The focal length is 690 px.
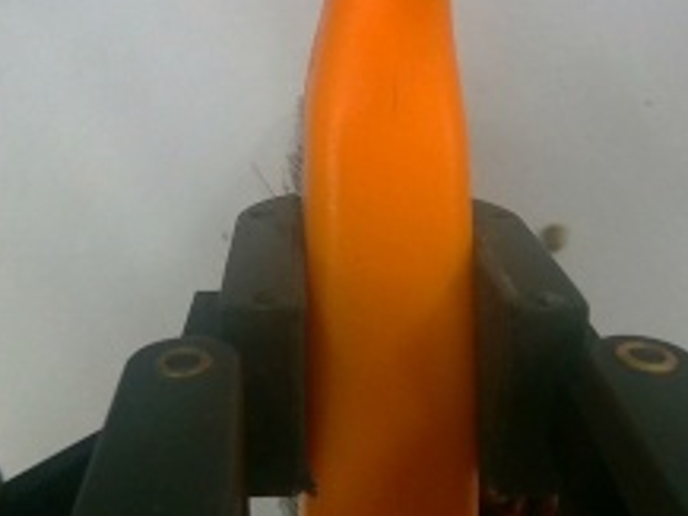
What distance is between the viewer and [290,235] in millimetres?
93

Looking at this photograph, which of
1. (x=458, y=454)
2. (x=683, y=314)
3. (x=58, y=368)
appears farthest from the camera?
(x=58, y=368)

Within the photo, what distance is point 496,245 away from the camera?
0.292ft

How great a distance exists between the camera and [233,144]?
16.3 cm

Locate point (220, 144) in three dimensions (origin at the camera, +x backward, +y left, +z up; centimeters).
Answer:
(-16.3, 2.9, 2.7)

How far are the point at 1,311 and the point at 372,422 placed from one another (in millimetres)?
125

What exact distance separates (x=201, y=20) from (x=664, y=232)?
11.6cm

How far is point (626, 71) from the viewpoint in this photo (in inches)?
5.78

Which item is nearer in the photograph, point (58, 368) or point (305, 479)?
point (305, 479)

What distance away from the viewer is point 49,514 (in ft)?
0.21

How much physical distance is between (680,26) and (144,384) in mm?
133

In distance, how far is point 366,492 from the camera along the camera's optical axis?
8.4 centimetres

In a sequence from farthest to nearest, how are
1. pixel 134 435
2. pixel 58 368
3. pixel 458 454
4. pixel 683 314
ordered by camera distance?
pixel 58 368
pixel 683 314
pixel 458 454
pixel 134 435

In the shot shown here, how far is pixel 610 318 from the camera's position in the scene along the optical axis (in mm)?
142

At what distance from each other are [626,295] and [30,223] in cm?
14.1

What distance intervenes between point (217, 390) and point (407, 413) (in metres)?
0.03

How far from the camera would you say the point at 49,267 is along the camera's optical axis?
169 millimetres

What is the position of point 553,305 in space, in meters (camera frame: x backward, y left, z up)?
(-0.075, -0.023, -0.005)

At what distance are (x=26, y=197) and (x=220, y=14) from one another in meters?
0.07

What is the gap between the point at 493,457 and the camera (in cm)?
8.2

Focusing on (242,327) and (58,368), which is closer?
(242,327)

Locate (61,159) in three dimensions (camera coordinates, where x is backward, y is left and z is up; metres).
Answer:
(-0.171, 0.071, 0.025)

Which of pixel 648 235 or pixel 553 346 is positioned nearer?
pixel 553 346
